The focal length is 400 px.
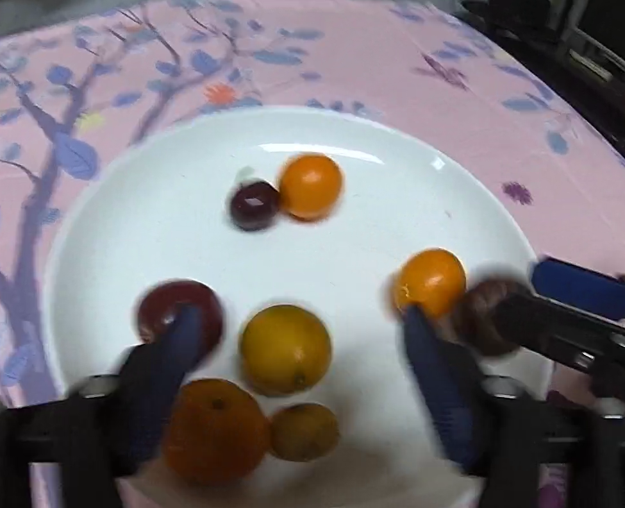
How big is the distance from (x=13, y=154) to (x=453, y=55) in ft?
1.636

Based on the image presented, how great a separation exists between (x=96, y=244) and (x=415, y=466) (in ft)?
0.614

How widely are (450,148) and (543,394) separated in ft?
0.729

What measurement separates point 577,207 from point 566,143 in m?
0.096

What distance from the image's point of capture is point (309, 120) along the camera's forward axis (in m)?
0.262

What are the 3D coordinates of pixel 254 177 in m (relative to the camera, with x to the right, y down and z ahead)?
(-0.037, -0.048, 0.245)

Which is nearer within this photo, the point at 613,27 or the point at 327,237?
the point at 327,237

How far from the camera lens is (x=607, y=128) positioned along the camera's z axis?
0.760 m

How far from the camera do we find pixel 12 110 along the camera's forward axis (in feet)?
0.824

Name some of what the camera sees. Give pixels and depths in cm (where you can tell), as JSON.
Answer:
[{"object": "dark brown fruit", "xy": [481, 316], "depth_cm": 15.7}, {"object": "red plum", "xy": [177, 313]}, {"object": "small dark plum", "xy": [254, 205], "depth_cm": 21.1}, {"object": "mandarin", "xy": [215, 431], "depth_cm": 12.5}, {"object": "small yellowish fruit", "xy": [305, 431], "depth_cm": 14.0}, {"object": "yellow-orange citrus", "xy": [286, 351], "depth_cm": 14.9}]

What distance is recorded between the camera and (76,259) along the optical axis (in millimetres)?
170

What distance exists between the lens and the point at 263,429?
0.136m

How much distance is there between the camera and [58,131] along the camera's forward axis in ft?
0.809

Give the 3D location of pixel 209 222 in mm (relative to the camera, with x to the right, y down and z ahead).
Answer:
(-60, -17, 223)

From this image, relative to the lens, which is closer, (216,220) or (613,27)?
(216,220)

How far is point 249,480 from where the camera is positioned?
0.140m

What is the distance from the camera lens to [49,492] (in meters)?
0.122

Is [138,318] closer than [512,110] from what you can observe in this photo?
Yes
